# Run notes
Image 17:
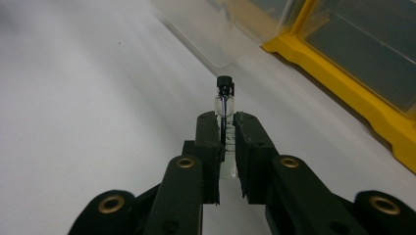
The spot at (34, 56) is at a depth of 194 mm.
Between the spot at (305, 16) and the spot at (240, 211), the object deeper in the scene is the spot at (305, 16).
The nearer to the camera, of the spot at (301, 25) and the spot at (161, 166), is the spot at (161, 166).
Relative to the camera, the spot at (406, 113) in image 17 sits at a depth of 158 mm.
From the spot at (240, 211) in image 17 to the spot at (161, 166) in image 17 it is 62 mm.
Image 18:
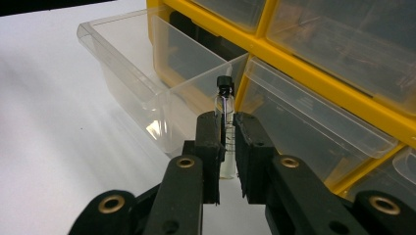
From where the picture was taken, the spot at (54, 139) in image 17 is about 156 mm away.
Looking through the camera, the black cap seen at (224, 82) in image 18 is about 95 mm away.
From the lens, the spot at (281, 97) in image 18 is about 167 mm away.
